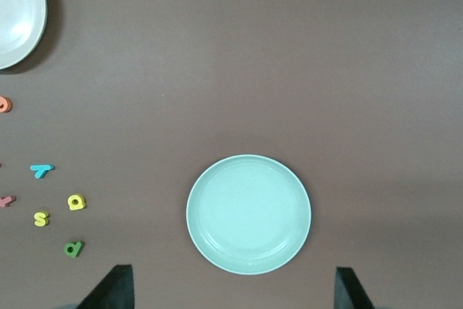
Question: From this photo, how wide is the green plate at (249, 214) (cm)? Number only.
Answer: 20.0

